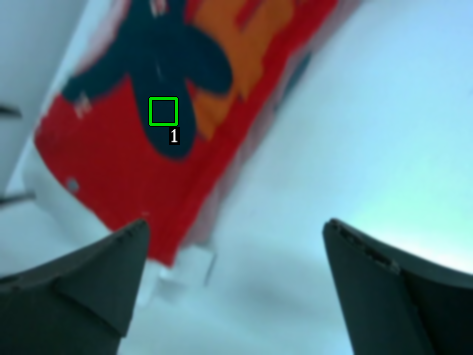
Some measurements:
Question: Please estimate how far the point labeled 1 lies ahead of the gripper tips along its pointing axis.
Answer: 194 mm.

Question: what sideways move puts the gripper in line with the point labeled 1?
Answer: Left 82 mm.

